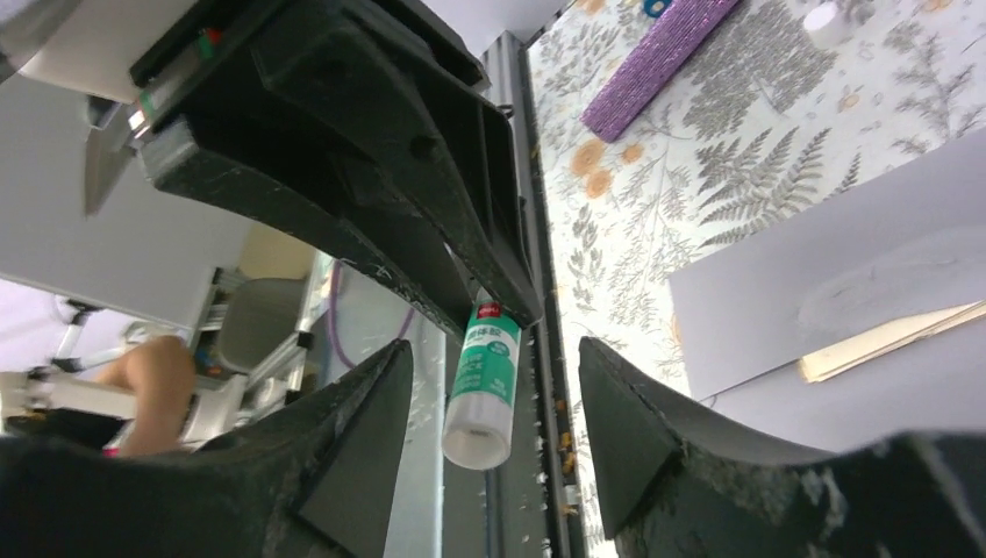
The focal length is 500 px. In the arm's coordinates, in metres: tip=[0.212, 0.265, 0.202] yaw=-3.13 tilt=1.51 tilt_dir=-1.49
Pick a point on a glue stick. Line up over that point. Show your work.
Glue stick: at (484, 388)
Spot straight below the gripper: (778, 464)
Offset right in the picture ~ -0.006 m
Offset up in the picture ~ -0.011 m (as if seen from straight overhead; perspective puts the point's pixel above the landing spot)
Picture right, in the arm's axes = (cos(yaw), sin(yaw)) = (cos(-3.13), sin(-3.13)) = (-1.000, -0.012)
Picture up, in the arm's axes = (-sin(yaw), cos(yaw)) = (0.012, -1.000)
Move = offset right * picture right + offset up * picture up = -0.006 * (-1.000, -0.012) + (-0.011) * (0.012, -1.000) = (0.006, 0.011) m
Target = tip + move = (0.212, 0.265) + (0.006, 0.011) = (0.218, 0.276) m
Distance to move = sqrt(0.006**2 + 0.011**2) = 0.013 m
Lined up to begin with (within 0.02 m)? 0.013 < 0.02, so yes
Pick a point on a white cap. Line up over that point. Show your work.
White cap: at (827, 26)
Spot straight below the gripper: (778, 464)
Offset right in the picture ~ 0.117 m
Offset up in the picture ~ 0.261 m
Picture right, in the arm's axes = (cos(yaw), sin(yaw)) = (cos(-3.13), sin(-3.13)) = (-1.000, -0.012)
Picture up, in the arm's axes = (-sin(yaw), cos(yaw)) = (0.012, -1.000)
Move = offset right * picture right + offset up * picture up = 0.117 * (-1.000, -0.012) + 0.261 * (0.012, -1.000) = (-0.114, -0.262) m
Target = tip + move = (0.212, 0.265) + (-0.114, -0.262) = (0.098, 0.003) m
Distance to move = sqrt((-0.114)**2 + (-0.262)**2) = 0.286 m
Lined up to begin with (within 0.02 m)? 0.286 >= 0.02, so no
